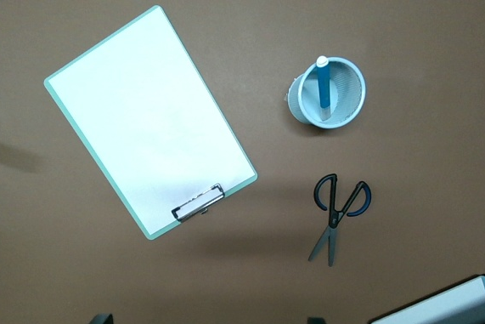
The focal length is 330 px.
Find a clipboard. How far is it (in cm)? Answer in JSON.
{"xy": [135, 98], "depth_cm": 52.5}
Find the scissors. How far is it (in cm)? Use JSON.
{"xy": [335, 216], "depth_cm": 56.6}
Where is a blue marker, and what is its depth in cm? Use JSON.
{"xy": [322, 63], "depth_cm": 40.6}
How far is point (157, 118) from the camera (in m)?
0.531
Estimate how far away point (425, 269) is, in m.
0.589
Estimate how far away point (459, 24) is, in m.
0.502
